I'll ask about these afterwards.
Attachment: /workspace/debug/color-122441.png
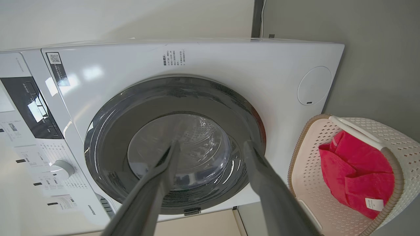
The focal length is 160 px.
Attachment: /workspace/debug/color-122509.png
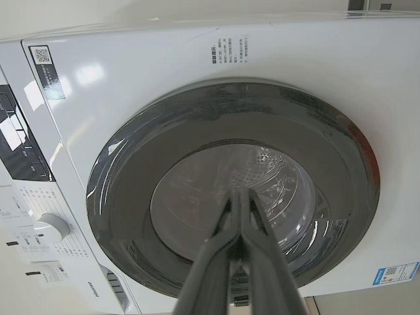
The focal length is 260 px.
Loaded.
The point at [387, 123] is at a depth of 0.35 m.
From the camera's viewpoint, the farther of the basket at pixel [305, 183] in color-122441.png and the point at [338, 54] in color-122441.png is the basket at pixel [305, 183] in color-122441.png.
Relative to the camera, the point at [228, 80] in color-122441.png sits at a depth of 0.37 m.
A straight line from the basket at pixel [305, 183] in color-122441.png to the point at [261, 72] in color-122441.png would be 0.34 m long.
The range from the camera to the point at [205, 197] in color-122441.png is 0.56 m.
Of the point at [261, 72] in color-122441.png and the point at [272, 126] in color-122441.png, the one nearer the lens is the point at [261, 72] in color-122441.png.
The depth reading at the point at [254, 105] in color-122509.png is 0.31 m.
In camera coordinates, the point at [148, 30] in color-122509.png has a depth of 0.31 m.
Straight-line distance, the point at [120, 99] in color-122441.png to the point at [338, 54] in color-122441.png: 0.51 m.
